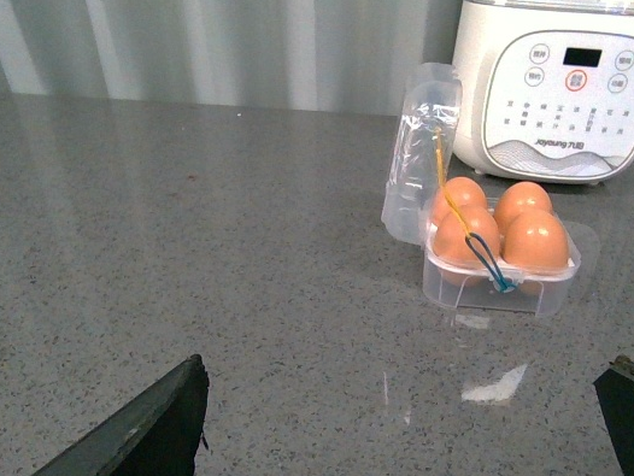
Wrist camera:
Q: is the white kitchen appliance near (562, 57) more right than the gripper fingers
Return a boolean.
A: True
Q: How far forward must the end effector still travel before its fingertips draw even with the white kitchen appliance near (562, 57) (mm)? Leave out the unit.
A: 384
